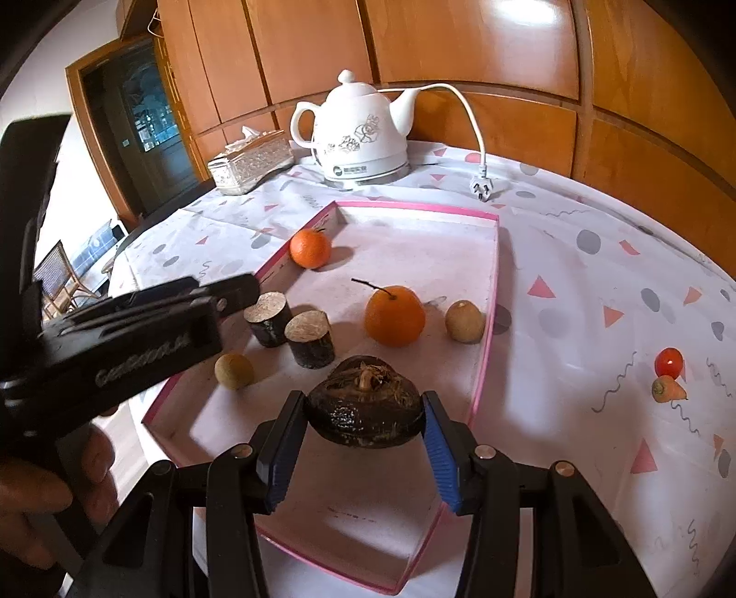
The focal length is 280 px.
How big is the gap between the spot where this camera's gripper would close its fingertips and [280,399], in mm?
72

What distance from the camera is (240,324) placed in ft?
0.716

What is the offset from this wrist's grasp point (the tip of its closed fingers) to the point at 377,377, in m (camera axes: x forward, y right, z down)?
(-0.027, 0.005, -0.016)

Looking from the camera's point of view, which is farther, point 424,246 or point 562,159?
point 562,159

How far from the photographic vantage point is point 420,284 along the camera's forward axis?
0.227m

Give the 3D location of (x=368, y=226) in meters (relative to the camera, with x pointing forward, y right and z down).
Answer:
(0.303, 0.008, -0.105)

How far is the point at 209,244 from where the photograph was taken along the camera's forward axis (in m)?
0.376

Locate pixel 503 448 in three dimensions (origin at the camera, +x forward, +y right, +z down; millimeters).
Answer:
(133, 80, 71)

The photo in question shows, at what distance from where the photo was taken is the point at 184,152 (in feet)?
9.424

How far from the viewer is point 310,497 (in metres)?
0.130

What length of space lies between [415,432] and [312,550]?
8.8 centimetres

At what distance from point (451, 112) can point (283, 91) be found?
46.6 centimetres

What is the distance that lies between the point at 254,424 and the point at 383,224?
0.775 feet

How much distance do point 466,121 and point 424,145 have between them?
9.1 cm

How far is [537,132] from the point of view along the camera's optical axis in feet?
0.981

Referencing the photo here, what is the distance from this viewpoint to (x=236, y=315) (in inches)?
8.41

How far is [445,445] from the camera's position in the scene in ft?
0.263

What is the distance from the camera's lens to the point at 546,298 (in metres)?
0.199

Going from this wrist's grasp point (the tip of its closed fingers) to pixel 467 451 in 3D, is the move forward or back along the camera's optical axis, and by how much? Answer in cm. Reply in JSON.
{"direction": "back", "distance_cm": 5.4}

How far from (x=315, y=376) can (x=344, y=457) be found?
2.34 inches

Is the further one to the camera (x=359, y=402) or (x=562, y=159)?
(x=562, y=159)

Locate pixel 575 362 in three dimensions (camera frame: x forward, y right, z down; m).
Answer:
(0.159, 0.153, 0.030)

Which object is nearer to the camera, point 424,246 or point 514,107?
point 424,246

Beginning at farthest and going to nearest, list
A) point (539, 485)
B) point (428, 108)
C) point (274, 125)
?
point (274, 125)
point (428, 108)
point (539, 485)

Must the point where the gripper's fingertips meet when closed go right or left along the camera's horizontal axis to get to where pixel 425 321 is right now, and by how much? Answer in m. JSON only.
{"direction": "right", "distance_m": 0.040}

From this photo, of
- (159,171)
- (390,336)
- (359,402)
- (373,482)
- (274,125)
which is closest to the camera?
(359,402)

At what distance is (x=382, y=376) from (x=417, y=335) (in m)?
0.081
